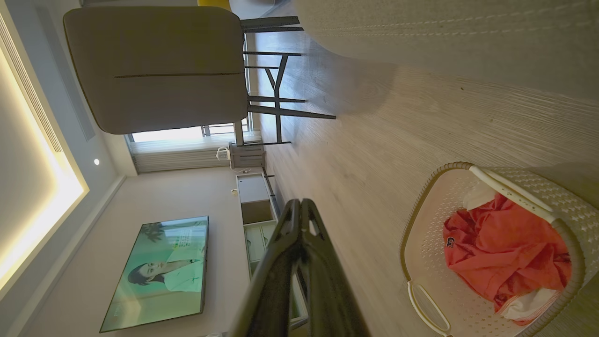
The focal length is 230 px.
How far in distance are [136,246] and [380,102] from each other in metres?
2.817

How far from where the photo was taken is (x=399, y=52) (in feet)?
0.768

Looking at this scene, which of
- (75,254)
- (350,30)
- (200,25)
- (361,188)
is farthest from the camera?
(75,254)

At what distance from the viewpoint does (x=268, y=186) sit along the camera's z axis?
280.3cm

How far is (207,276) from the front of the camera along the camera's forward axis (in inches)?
86.79

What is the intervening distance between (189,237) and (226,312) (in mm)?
989

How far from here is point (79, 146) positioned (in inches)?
114.02

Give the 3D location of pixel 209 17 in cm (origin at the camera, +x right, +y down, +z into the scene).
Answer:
(-31.5, -53.1, 81.1)

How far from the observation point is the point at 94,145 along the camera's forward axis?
3.176 meters

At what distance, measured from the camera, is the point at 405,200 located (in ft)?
2.321

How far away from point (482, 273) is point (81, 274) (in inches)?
124.64

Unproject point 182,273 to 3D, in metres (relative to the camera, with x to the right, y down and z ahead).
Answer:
(-1.098, 1.010, 2.173)

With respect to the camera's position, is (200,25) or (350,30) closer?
(350,30)

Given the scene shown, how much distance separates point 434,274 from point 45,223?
3436 mm

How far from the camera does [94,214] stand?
9.545ft

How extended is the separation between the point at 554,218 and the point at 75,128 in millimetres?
4097

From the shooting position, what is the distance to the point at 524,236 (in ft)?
1.091

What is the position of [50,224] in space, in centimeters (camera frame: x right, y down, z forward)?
(-256.7, 60.1, 229.3)

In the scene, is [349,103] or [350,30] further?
[349,103]

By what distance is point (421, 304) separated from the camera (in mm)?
458

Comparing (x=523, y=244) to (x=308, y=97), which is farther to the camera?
(x=308, y=97)

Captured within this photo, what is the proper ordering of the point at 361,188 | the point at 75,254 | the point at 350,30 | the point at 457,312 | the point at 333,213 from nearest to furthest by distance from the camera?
the point at 350,30
the point at 457,312
the point at 361,188
the point at 333,213
the point at 75,254

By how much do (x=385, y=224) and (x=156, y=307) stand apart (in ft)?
6.796
